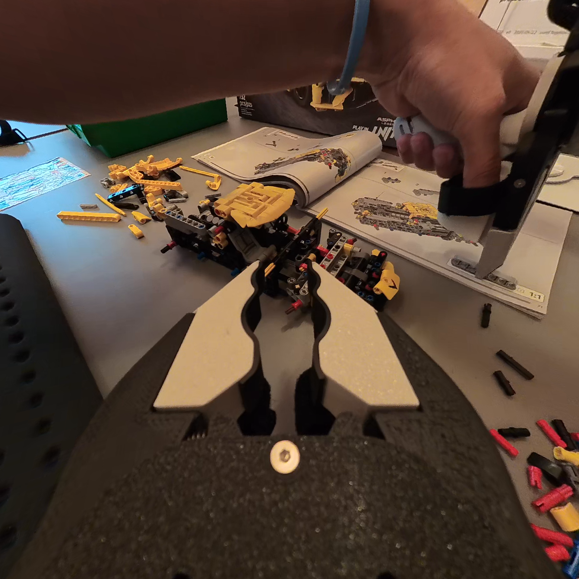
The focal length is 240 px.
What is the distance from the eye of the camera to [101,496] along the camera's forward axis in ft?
0.156

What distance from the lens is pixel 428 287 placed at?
232 millimetres

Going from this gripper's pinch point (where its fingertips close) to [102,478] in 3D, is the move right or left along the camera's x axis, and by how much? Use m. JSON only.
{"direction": "left", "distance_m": 0.037}

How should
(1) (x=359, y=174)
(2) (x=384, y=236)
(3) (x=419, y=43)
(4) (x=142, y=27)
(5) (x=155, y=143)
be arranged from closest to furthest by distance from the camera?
(4) (x=142, y=27) → (3) (x=419, y=43) → (2) (x=384, y=236) → (1) (x=359, y=174) → (5) (x=155, y=143)

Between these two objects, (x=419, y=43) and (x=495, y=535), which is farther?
(x=419, y=43)

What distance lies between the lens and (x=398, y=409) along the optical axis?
62 millimetres

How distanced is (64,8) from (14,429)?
0.764ft

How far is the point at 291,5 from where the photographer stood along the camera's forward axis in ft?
0.458

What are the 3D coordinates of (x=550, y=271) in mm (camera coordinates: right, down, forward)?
(253, -17, 235)

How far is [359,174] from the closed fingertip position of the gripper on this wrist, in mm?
287

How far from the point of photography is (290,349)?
197mm

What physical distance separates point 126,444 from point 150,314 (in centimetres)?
19.2

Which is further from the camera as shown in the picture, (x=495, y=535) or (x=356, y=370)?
(x=356, y=370)

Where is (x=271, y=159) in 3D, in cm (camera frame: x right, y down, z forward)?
(-3.0, -22.0, 41.2)

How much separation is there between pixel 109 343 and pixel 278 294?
0.492ft

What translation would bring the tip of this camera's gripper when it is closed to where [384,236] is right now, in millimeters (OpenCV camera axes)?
(110, -45, 124)

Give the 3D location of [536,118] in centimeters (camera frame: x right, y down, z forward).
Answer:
(14.0, -9.7, 13.8)

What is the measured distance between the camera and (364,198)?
32.3cm

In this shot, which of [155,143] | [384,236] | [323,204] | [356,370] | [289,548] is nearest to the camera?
[289,548]

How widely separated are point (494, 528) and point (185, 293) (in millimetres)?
241

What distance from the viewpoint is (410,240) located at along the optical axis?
0.272 m

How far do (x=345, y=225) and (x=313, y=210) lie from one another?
5.1 cm

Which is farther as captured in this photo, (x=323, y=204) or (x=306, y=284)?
(x=323, y=204)

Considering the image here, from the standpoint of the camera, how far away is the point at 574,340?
19.2 centimetres

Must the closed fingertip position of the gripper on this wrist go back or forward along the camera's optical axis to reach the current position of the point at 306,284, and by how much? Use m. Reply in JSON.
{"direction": "forward", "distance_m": 0.052}

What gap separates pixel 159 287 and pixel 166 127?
0.407 metres

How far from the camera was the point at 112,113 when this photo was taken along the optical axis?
0.168 metres
